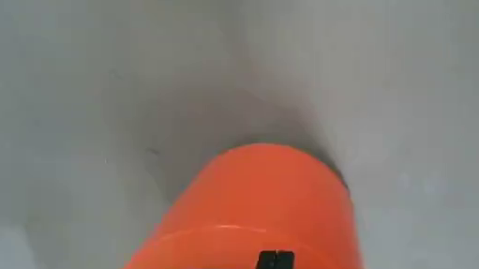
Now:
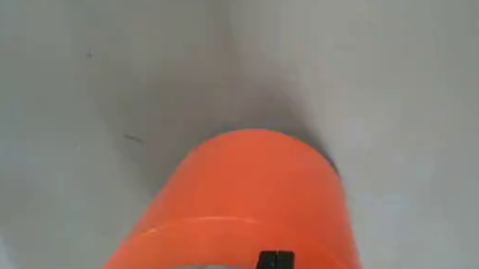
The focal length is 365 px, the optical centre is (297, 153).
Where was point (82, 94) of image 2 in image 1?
[107, 105]
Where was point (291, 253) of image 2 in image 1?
on the gripper
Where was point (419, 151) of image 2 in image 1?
[426, 166]
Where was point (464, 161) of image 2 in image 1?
[470, 178]
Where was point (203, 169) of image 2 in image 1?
[216, 179]
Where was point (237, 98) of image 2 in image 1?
[251, 112]
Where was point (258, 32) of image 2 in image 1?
[271, 50]
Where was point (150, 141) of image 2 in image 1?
[167, 150]
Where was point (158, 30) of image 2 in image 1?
[179, 47]
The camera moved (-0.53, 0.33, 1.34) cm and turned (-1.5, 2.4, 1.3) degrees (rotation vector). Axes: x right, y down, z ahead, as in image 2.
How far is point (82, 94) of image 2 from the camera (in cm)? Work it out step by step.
Match in image 1: (107, 105)
Lens distortion: small
With the camera's turn undone = (107, 105) rotated by (1.5, -2.4, -1.3) degrees = (85, 99)
Shift in y = 99 − 94 = 5 px, too small to triangulate
Depth by eye ≈ 32.9 cm
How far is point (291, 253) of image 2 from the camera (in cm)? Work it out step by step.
Match in image 1: it moves with the camera, so can't triangulate
Depth by eye ≈ 14.7 cm
